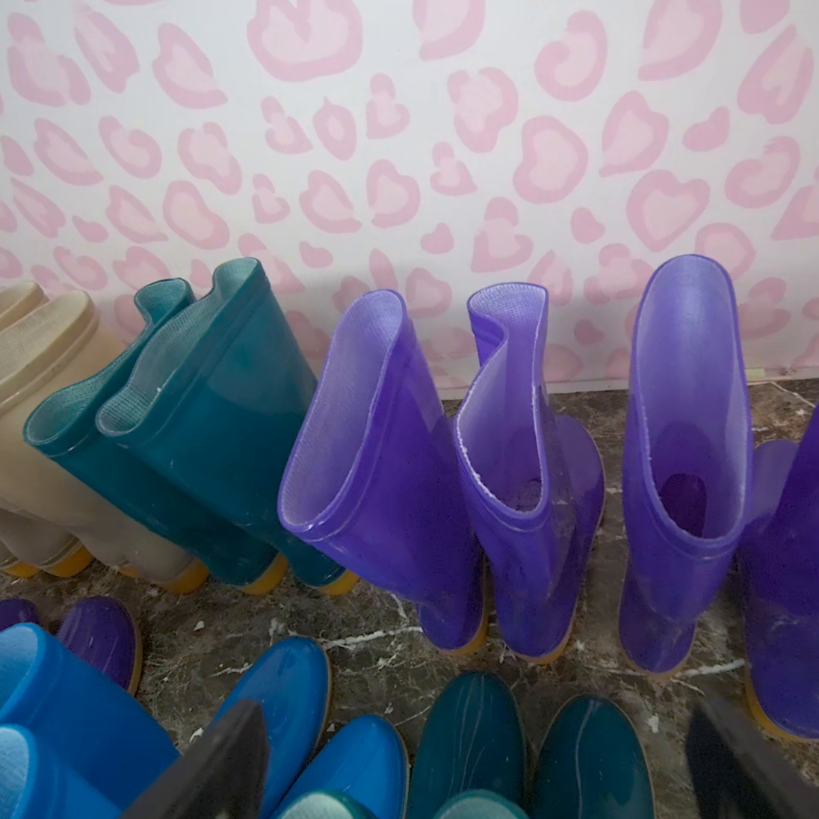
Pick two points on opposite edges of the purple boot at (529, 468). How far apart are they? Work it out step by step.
Actual size ≈ 26.7 cm
Opposite edges: (483, 289), (571, 628)
Apparent size = √((571 − 483)² + (628 − 289)²) = 350 px
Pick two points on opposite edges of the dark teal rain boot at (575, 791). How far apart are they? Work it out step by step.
Actual size ≈ 8.2 cm
Opposite edges: (532, 791), (651, 791)
Apparent size = 651 − 532 = 119 px
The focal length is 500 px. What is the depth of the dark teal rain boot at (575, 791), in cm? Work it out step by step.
Distance from the camera = focal length × actual size ÷ apparent size = 500 × 8.2 ÷ 119 = 34.5 cm
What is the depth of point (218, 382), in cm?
34.4
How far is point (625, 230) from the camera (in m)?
0.508
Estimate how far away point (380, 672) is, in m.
0.457
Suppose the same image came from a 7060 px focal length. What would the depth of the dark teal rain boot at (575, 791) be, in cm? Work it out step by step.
Distance from the camera = focal length × actual size ÷ apparent size = 7060 × 8.2 ÷ 119 = 486.5 cm
